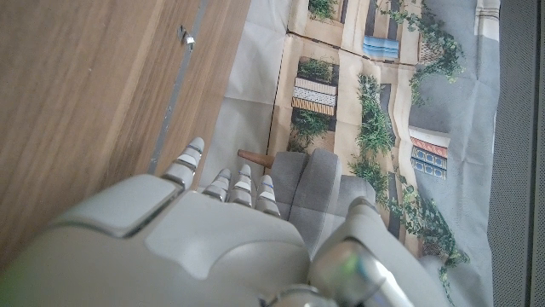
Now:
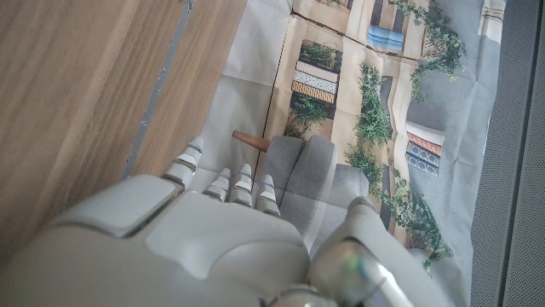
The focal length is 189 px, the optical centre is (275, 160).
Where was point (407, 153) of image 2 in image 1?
[412, 158]
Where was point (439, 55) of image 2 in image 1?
[436, 58]
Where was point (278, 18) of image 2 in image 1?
[274, 38]
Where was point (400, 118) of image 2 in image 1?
[402, 124]
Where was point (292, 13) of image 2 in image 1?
[288, 32]
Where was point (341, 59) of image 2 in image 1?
[338, 71]
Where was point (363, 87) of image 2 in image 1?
[362, 97]
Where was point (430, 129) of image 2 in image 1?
[434, 132]
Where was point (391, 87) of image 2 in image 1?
[390, 94]
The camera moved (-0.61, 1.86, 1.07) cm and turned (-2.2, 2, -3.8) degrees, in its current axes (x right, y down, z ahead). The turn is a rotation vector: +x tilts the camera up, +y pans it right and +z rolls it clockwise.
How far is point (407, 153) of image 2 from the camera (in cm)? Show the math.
Same point in image 1: (412, 158)
Lens distortion: small
Without the rotation = (412, 158) rotated by (2.2, -2, 3.8) degrees = (402, 160)
Disparity in y = 160 - 153 = 7 px, too small to triangulate
Depth by eye ≈ 56.6 cm
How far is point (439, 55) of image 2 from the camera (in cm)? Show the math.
Same point in image 1: (436, 58)
Lens distortion: small, but non-square pixels can throw off triangulation
Depth by eye ≈ 60.4 cm
